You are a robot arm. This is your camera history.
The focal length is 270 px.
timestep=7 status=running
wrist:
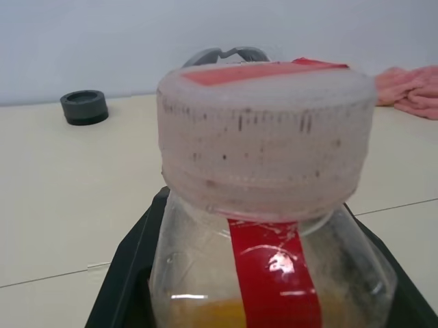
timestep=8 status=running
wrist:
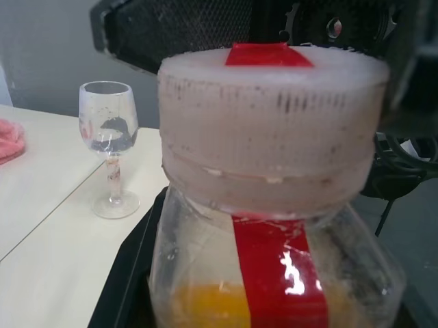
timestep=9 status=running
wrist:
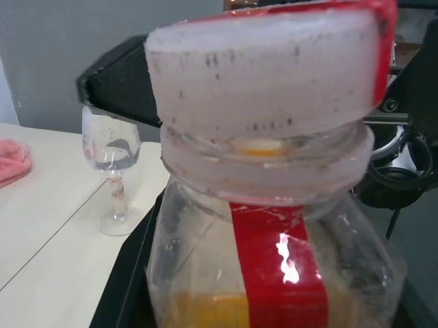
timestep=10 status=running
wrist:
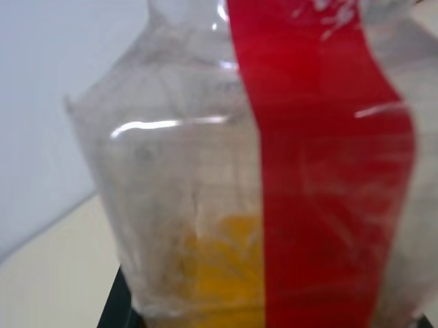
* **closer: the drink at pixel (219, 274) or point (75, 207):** The drink at pixel (219, 274)
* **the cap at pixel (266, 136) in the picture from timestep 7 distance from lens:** 8.1 cm
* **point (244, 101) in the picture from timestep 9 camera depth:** 6.7 cm
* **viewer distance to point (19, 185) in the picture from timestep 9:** 46.4 cm
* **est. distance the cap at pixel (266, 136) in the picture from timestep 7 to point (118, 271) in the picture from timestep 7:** 5.3 cm
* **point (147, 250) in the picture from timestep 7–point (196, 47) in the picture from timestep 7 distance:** 48.4 cm
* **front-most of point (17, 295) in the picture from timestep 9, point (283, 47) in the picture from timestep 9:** Point (283, 47) in the picture from timestep 9
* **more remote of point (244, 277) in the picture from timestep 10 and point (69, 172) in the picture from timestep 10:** Point (69, 172) in the picture from timestep 10
